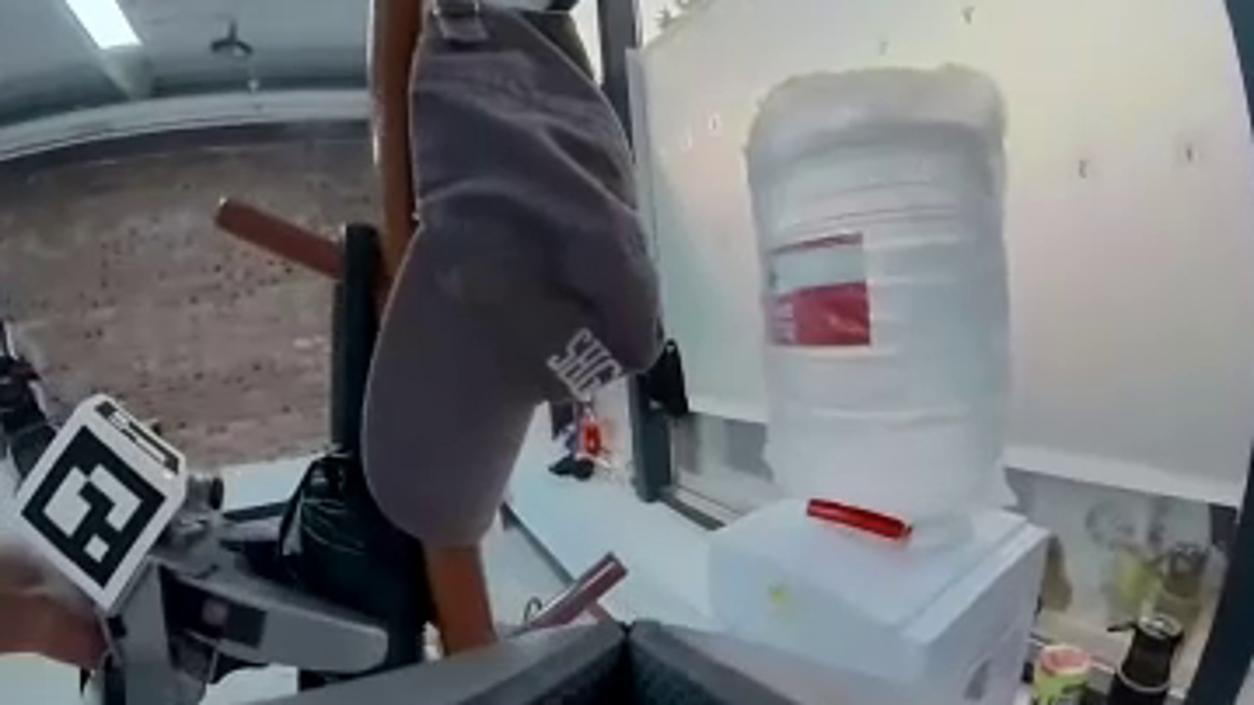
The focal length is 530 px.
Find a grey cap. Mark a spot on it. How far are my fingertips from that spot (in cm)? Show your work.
Where the fingertips would meet: at (604, 619), depth ≈ 10.7 cm
Grey cap: at (518, 305), depth ≈ 20.3 cm
Forward = object depth - fingertip depth = 20.3 - 10.7 = 9.6 cm
Right of the fingertips ≈ -4.0 cm
Down from the fingertips ≈ -7.9 cm
Distance = sqrt(forward^2 + right^2 + down^2) = sqrt(9.6^2 + (-4.0)^2 + (-7.9)^2) = 13.1 cm
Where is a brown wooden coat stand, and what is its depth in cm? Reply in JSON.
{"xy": [256, 228], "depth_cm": 21.2}
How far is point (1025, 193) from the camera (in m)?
0.761
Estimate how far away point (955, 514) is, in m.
0.474
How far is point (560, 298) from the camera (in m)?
0.208
